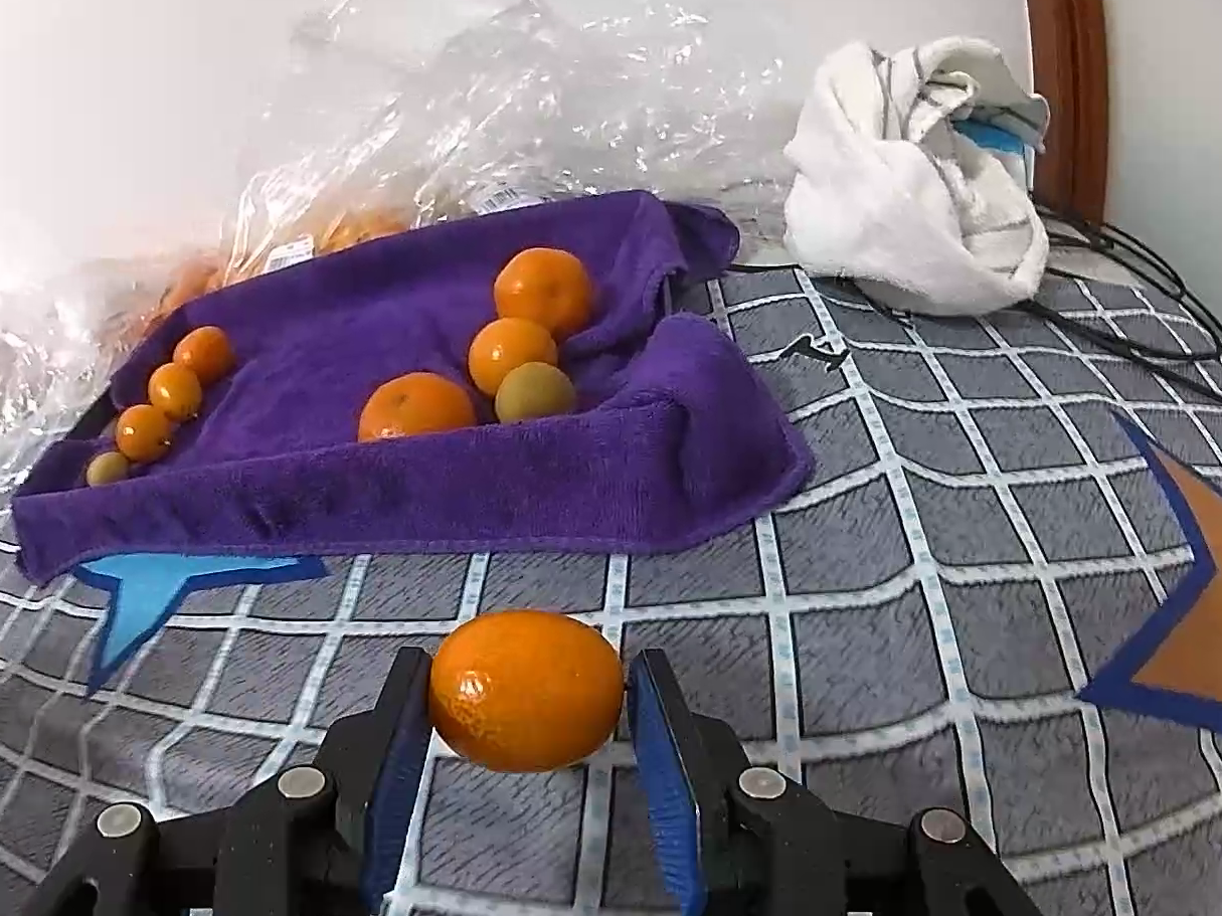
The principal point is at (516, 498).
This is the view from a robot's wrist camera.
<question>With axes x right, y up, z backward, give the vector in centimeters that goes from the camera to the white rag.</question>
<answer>(14.6, 12.2, -19.5)</answer>
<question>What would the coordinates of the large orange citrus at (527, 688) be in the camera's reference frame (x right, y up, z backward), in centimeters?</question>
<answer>(-0.1, -3.1, -10.3)</answer>
